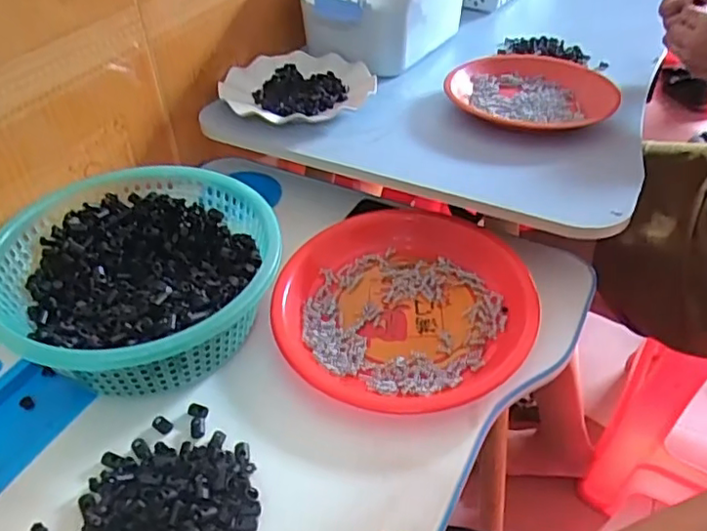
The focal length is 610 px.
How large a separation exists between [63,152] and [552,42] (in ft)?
2.377

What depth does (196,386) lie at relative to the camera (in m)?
0.509

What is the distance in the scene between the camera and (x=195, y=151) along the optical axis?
77.8 centimetres

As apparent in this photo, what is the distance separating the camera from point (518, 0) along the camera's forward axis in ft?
3.768

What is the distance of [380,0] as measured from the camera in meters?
0.781

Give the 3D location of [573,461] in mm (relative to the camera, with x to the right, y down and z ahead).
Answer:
(406, 361, 1133)

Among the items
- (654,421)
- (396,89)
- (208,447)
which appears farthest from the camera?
(654,421)

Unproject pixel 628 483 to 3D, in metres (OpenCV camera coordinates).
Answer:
(0.463, 0.368, 1.035)

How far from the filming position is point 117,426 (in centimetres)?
49.0

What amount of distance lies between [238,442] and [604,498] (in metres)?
0.853

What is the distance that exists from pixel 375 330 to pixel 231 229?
17.4 cm

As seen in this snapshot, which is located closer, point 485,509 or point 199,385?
point 199,385

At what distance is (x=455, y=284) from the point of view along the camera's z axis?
1.911ft

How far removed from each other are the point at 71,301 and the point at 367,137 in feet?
1.167

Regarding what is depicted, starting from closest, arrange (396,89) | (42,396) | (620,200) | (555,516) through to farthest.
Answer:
(42,396)
(620,200)
(396,89)
(555,516)

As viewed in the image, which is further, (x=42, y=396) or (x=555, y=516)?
(x=555, y=516)

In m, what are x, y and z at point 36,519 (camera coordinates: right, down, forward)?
(-0.225, 0.181, 0.437)

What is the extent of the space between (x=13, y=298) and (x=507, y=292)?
436 millimetres

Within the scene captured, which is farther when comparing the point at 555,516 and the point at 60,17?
the point at 555,516

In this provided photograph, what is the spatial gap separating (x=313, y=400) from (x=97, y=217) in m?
0.286

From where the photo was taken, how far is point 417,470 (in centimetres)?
45.6

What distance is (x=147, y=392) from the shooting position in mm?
496

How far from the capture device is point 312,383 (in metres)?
0.497
